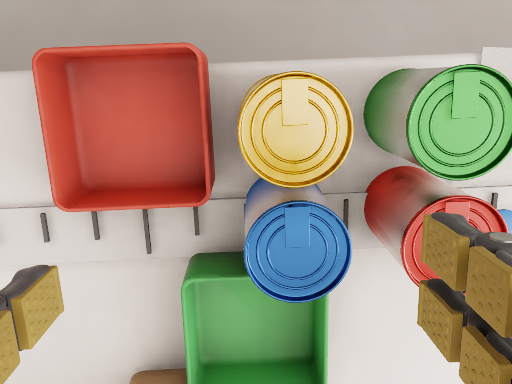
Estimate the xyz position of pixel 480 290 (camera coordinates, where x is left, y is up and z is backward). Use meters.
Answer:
(-0.063, -0.027, -0.124)

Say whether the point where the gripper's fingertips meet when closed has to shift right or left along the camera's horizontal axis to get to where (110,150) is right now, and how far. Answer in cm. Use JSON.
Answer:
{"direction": "left", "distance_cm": 10.0}

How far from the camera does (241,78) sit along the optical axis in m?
0.314

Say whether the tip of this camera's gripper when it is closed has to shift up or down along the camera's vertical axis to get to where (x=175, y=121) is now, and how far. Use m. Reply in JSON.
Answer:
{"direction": "up", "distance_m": 0.082}

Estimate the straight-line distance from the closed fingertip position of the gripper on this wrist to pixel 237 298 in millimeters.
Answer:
193

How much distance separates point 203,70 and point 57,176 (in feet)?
0.376

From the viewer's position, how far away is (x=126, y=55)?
0.989 feet

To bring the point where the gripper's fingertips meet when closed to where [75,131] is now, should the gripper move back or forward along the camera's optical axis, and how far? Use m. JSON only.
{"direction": "forward", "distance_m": 0.148}

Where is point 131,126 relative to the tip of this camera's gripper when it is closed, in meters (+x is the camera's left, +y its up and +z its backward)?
(0.083, 0.078, -0.151)

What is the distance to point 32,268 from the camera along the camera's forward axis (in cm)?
15.5

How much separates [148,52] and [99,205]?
0.104 meters

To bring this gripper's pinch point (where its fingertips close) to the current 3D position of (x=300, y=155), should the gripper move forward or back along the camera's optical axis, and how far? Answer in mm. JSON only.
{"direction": "forward", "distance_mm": 75}

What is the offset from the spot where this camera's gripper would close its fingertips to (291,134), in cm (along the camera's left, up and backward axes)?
(-2.4, 6.3, -7.2)

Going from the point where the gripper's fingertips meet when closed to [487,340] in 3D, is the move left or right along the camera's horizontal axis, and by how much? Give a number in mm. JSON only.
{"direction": "right", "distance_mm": 72}

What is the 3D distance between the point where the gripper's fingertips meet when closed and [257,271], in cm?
9.3

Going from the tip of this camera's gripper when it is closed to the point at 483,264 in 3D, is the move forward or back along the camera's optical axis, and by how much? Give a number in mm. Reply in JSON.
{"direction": "back", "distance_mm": 44}

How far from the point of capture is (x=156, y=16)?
0.974 m

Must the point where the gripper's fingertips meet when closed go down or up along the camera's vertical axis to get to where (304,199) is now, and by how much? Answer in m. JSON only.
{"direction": "up", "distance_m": 0.028}

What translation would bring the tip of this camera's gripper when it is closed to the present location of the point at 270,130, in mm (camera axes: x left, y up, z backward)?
(-13, 65, -72)

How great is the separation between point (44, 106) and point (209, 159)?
0.341ft
